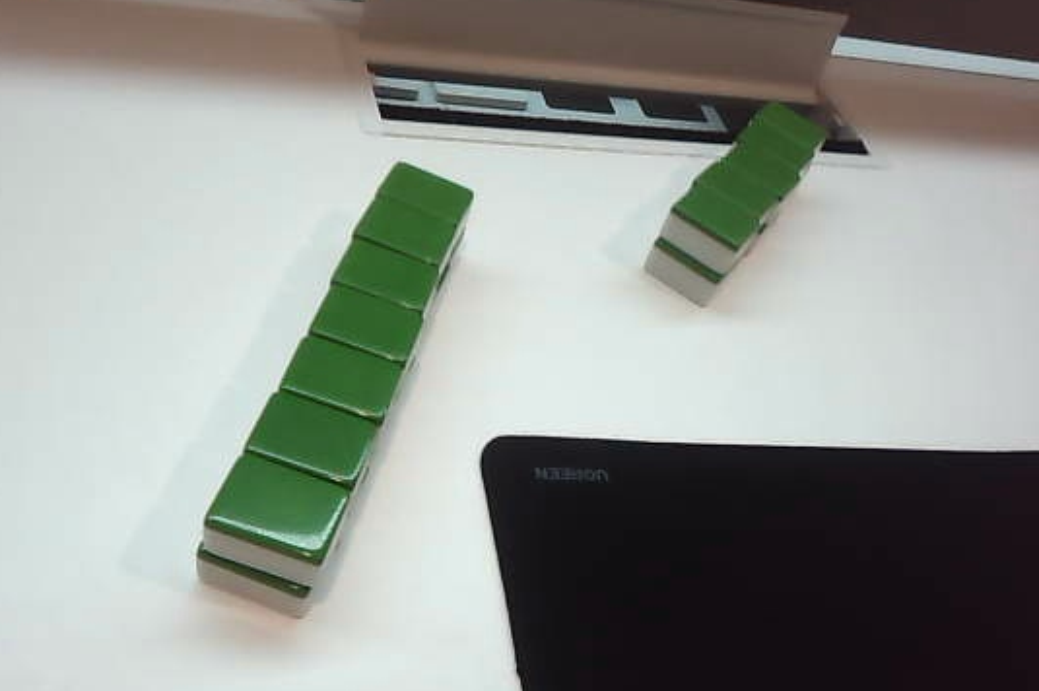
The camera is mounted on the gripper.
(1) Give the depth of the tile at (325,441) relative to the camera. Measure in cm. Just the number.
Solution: 33.3
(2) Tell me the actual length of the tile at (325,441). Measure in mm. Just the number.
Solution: 43
